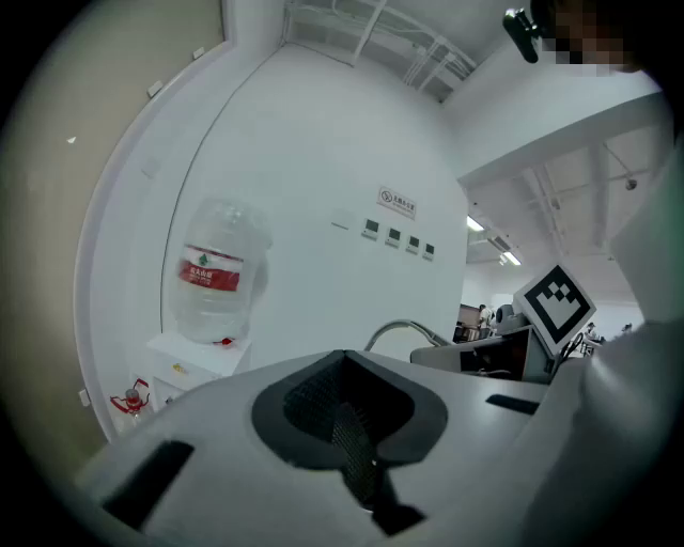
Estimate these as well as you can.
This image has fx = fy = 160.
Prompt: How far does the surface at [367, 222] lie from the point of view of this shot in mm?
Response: ~788 millimetres

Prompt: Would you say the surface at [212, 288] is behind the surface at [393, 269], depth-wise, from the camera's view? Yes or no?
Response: no

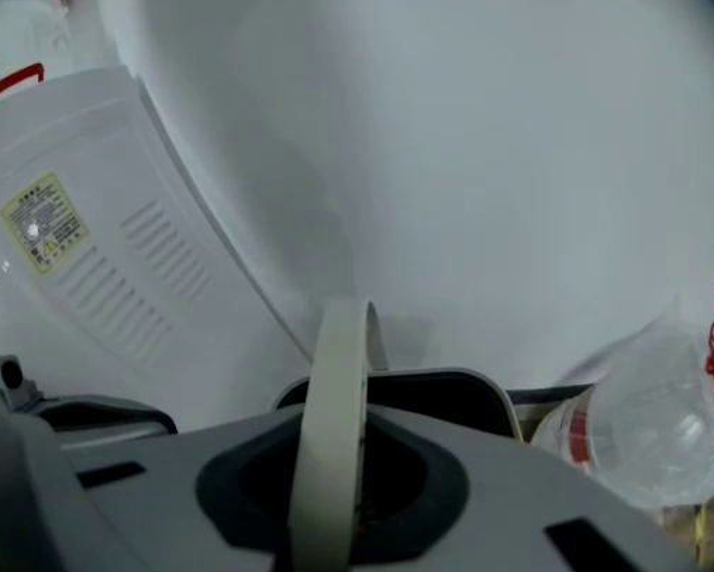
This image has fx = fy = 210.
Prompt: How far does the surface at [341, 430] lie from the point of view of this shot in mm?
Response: ~75 millimetres

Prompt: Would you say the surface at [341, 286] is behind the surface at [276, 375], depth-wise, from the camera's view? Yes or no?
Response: no

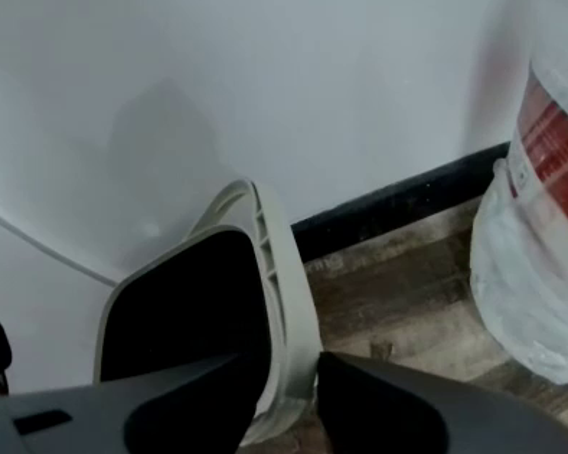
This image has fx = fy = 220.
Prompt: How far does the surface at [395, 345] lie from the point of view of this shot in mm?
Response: ~269 millimetres

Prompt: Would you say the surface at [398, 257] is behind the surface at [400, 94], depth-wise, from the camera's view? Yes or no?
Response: yes

